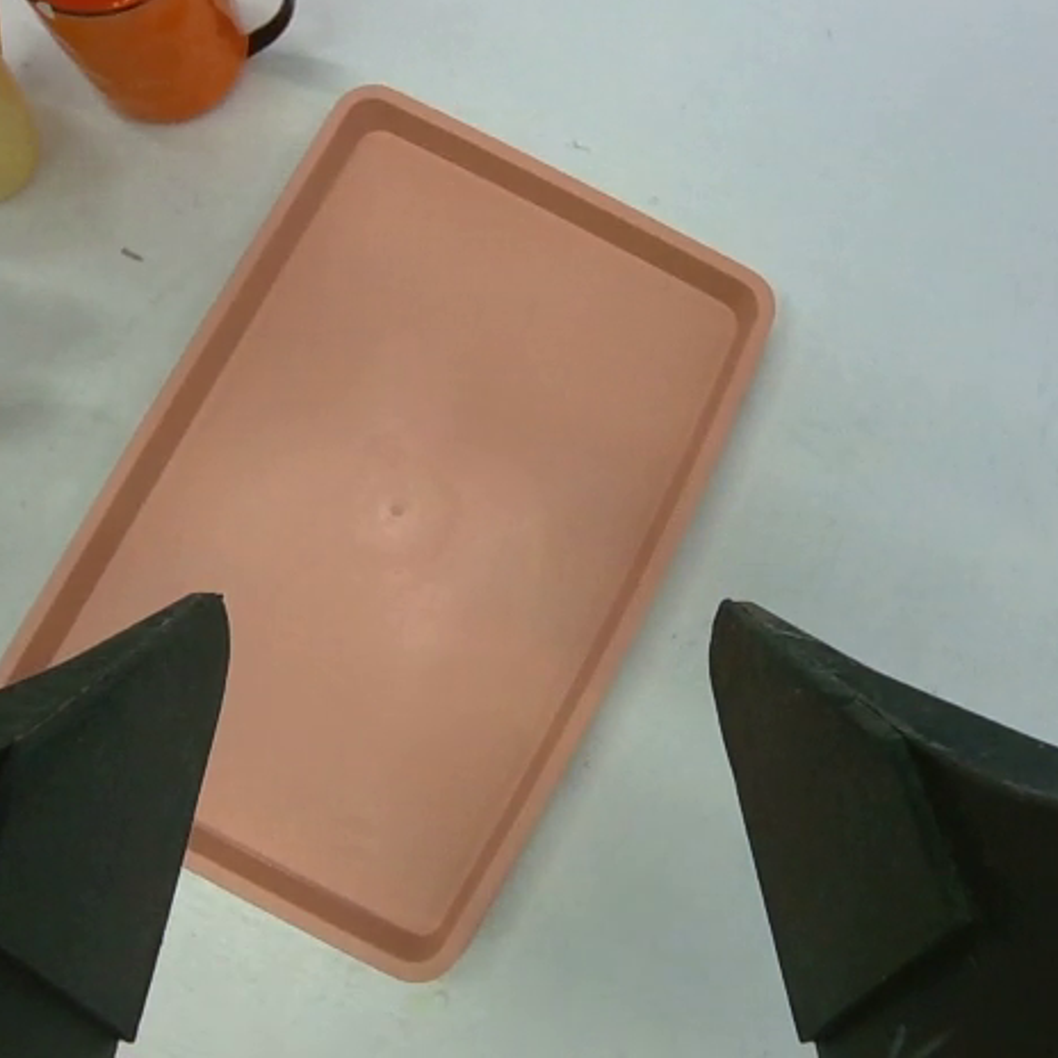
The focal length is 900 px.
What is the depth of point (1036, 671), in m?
0.401
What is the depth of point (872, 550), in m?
0.412
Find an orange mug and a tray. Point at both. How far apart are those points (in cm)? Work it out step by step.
Orange mug: at (153, 33), depth: about 39.0 cm
Tray: at (432, 436), depth: about 41.1 cm
Gap across the image: about 21.3 cm
Depth gap = 41.1 - 39.0 = 2.1 cm
Straight-line distance = sqrt(gap across the image^2 + depth gap^2) = sqrt(21.3^2 + 2.1^2) = 21.4 cm
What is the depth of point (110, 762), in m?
0.102
